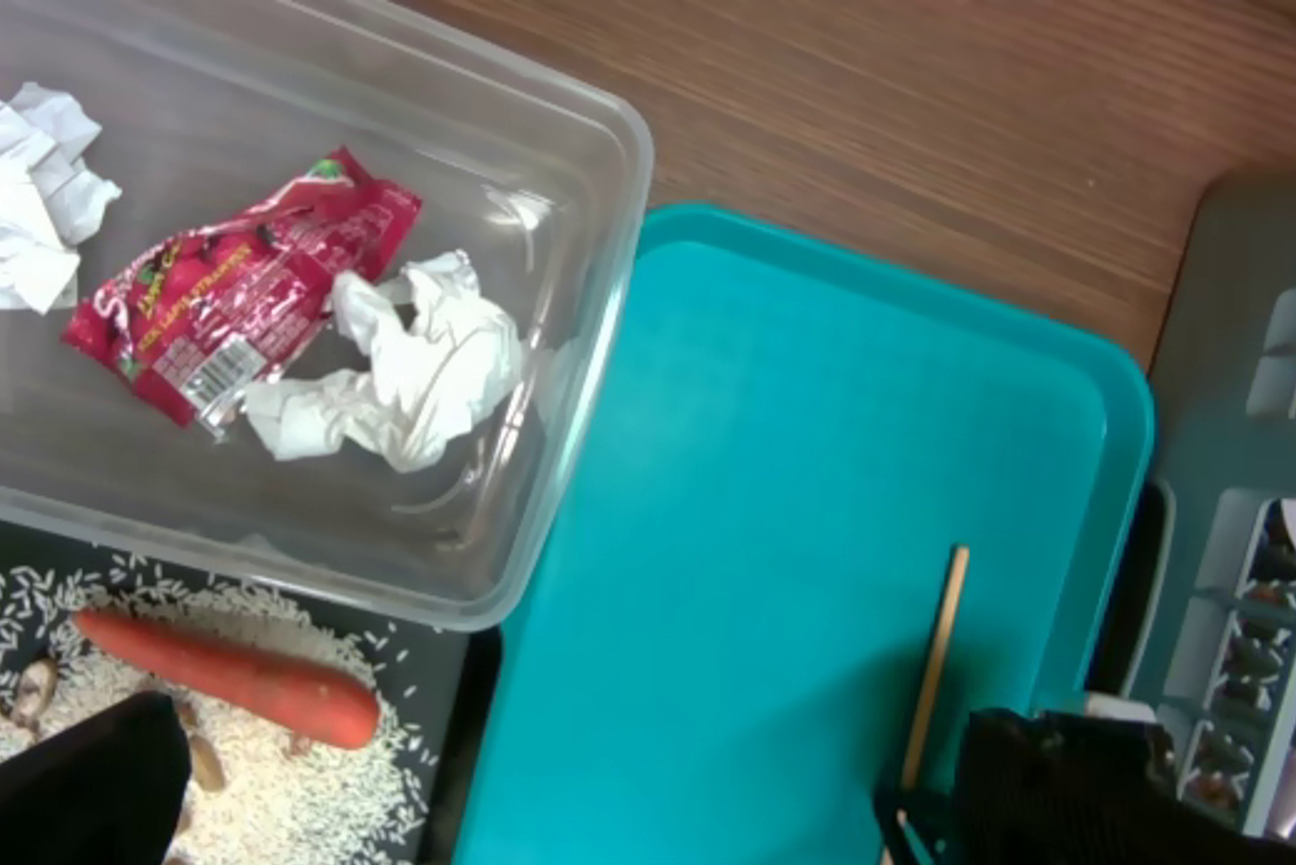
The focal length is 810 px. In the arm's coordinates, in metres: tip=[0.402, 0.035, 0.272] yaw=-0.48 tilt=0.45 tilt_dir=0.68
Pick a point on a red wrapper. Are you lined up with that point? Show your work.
Red wrapper: pixel (208, 315)
Going straight down, the gripper lands at: (453, 494)
Error right in the picture: about -0.098 m
Error up in the picture: about 0.074 m
Picture right, in the arm's axes = (cos(yaw), sin(yaw)) = (cos(-0.48), sin(-0.48)) = (0.887, -0.462)
Picture up, in the arm's axes = (-sin(yaw), cos(yaw)) = (0.462, 0.887)
Move = error right * picture right + error up * picture up = -0.098 * (0.887, -0.462) + 0.074 * (0.462, 0.887) = (-0.053, 0.111) m
Goal = tip + move = (0.402, 0.035) + (-0.053, 0.111) = (0.349, 0.146) m
Distance to move = sqrt((-0.053)^2 + 0.111^2) = 0.123 m
Lined up (within 0.02 m)? 0.123 >= 0.02, so no
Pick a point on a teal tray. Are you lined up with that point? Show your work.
Teal tray: pixel (856, 420)
Going straight down, the gripper lands at: (453, 494)
Error right in the picture: about 0.196 m
Error up in the picture: about 0.035 m
Picture right, in the arm's axes = (cos(yaw), sin(yaw)) = (cos(-0.48), sin(-0.48)) = (0.887, -0.462)
Picture up, in the arm's axes = (-sin(yaw), cos(yaw)) = (0.462, 0.887)
Move = error right * picture right + error up * picture up = 0.196 * (0.887, -0.462) + 0.035 * (0.462, 0.887) = (0.190, -0.060) m
Goal = tip + move = (0.402, 0.035) + (0.190, -0.060) = (0.592, -0.025) m
Distance to move = sqrt(0.190^2 + (-0.060)^2) = 0.199 m
Lined up (within 0.02 m)? 0.199 >= 0.02, so no
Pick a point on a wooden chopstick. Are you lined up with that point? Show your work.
Wooden chopstick: pixel (960, 552)
Going straight down, the gripper lands at: (453, 494)
Error right in the picture: about 0.256 m
Error up in the picture: about -0.031 m
Picture right, in the arm's axes = (cos(yaw), sin(yaw)) = (cos(-0.48), sin(-0.48)) = (0.887, -0.462)
Picture up, in the arm's axes = (-sin(yaw), cos(yaw)) = (0.462, 0.887)
Move = error right * picture right + error up * picture up = 0.256 * (0.887, -0.462) + (-0.031) * (0.462, 0.887) = (0.213, -0.146) m
Goal = tip + move = (0.402, 0.035) + (0.213, -0.146) = (0.615, -0.111) m
Distance to move = sqrt(0.213^2 + (-0.146)^2) = 0.258 m
Lined up (within 0.02 m)? 0.258 >= 0.02, so no
